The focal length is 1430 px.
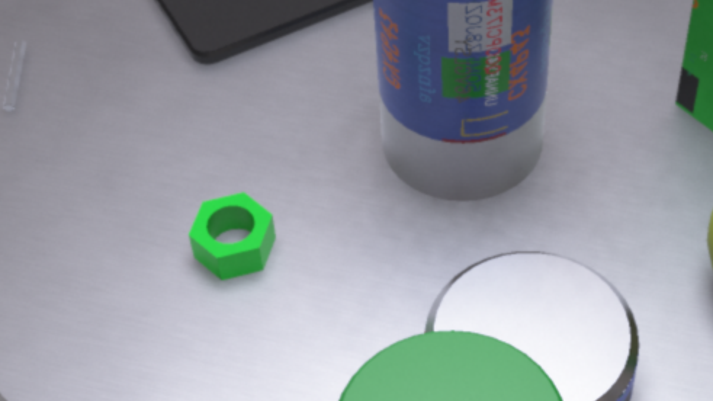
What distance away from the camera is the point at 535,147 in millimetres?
644

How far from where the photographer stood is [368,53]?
0.708m

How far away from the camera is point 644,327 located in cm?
59.8

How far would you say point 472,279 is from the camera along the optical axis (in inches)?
22.66

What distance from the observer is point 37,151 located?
0.678 m

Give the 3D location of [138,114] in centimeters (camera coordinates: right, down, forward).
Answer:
(-10.4, -4.1, 69.0)

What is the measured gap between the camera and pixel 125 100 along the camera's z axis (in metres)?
0.696

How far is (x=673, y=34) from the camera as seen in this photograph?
70.6 centimetres

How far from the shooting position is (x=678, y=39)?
70.3cm

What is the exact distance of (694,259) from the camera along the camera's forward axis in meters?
0.619
